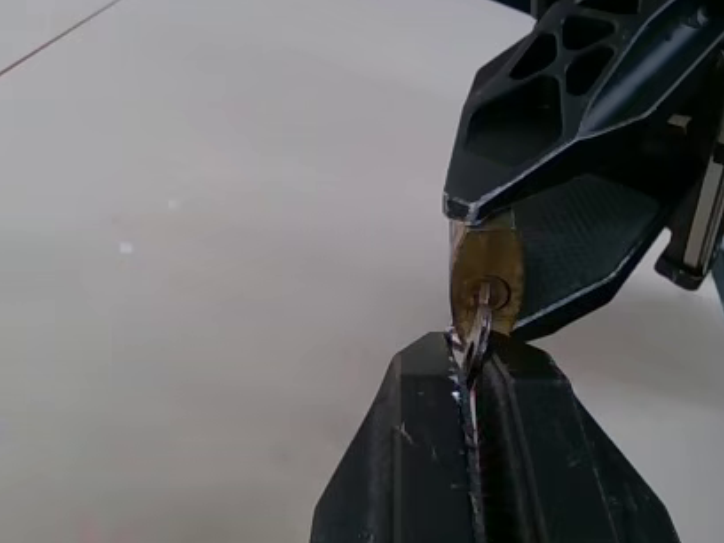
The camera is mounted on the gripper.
nearest to cam (the key seen at [474, 348]|the spot at pixel [577, 480]) - The spot at pixel [577, 480].
which farther the spot at pixel [494, 144] vs the spot at pixel [412, 508] - The spot at pixel [494, 144].
Distance (the key seen at [474, 348], the spot at pixel [494, 144]) - 1.2 in.
farther from lens, the spot at pixel [552, 110] or the spot at pixel [550, 446] - The spot at pixel [552, 110].
